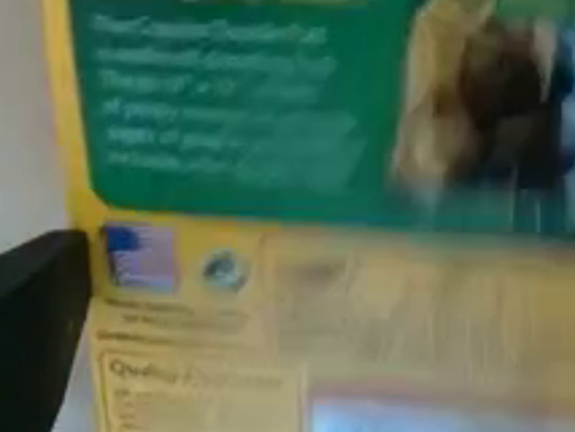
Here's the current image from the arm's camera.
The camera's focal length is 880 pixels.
From this vantage point, how far off is the spot at pixel 425,333 in cm? 10.0
what is distance of the spot at pixel 195,230 to the camera
Answer in cm. 9.9
please estimate depth for the spot at pixel 176,217
Answer in cm. 9.9
Roughly how far is the spot at pixel 93,303 from the spot at pixel 414,33 in the actual scene in cm? 5.0
Find the distance between the spot at pixel 414,33 and the camera. Answer in cm. 8.6
The spot at pixel 533,36 is less than 6 centimetres from camera, true? (Y/N) N
